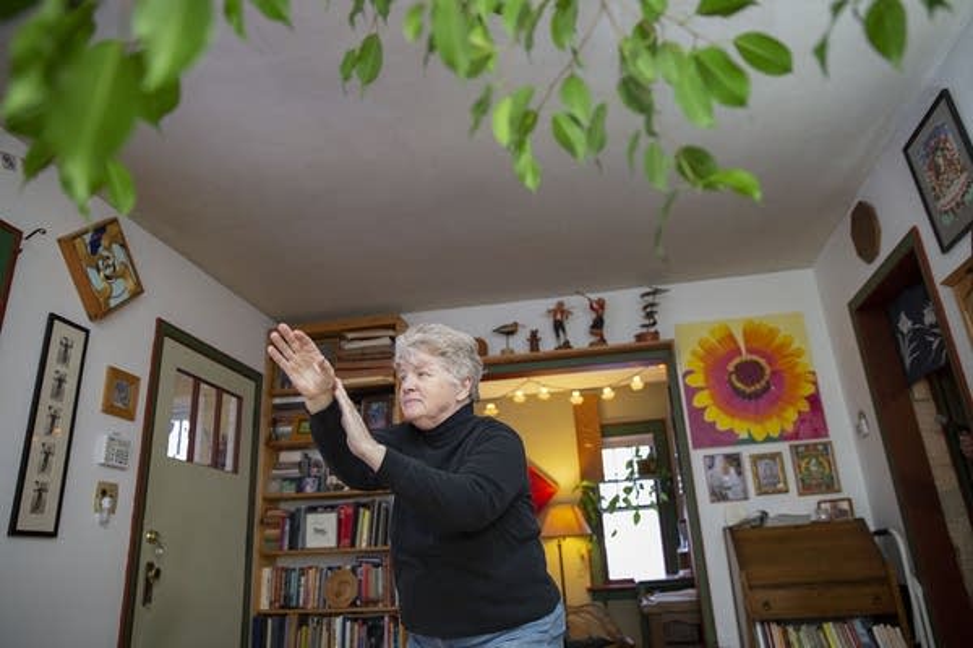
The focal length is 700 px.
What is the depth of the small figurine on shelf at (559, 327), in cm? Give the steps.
Endpoints: (557, 301), (567, 348)
Physical size ≈ 32.2 cm
Size in the image = sqrt((567 - 557)^2 + (348 - 301)^2) = 48 px
Distance = focal length * physical size / size in the image = 700 * 32.2 / 48 = 469.6 cm
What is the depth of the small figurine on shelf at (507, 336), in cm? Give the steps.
Endpoints: (506, 323), (506, 355)
Physical size ≈ 21.8 cm
Size in the image = 355 - 323 = 32 px
Distance = focal length * physical size / size in the image = 700 * 21.8 / 32 = 476.9 cm
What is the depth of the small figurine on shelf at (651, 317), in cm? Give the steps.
Endpoints: (654, 286), (645, 342)
Physical size ≈ 36.8 cm
Size in the image = sqrt((654 - 645)^2 + (342 - 286)^2) = 57 px
Distance = focal length * physical size / size in the image = 700 * 36.8 / 57 = 451.9 cm
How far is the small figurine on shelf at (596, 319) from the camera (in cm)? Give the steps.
Endpoints: (592, 296), (601, 345)
Physical size ≈ 32.7 cm
Size in the image = sqrt((601 - 592)^2 + (345 - 296)^2) = 50 px
Distance = focal length * physical size / size in the image = 700 * 32.7 / 50 = 457.8 cm
